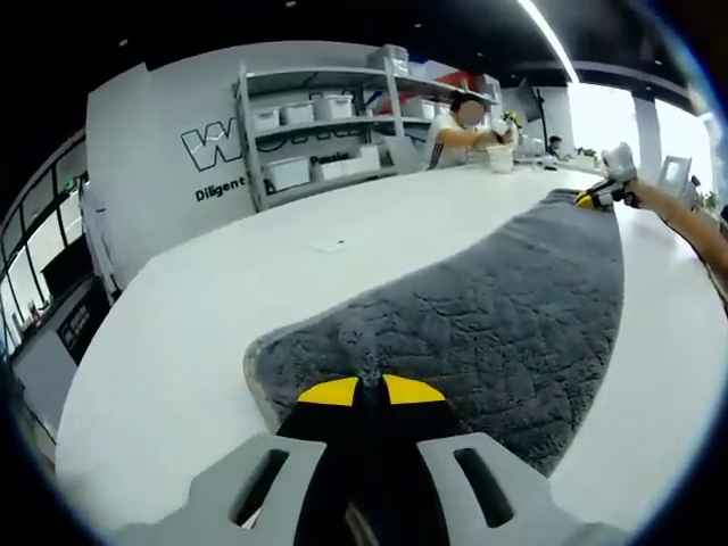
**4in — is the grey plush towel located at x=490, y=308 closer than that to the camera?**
no

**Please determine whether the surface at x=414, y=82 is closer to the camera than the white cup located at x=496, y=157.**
no

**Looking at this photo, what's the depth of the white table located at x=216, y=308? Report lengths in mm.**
223

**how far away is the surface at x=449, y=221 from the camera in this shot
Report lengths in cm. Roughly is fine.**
36

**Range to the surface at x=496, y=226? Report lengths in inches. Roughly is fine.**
12

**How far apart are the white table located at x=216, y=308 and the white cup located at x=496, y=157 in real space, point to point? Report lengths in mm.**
1133

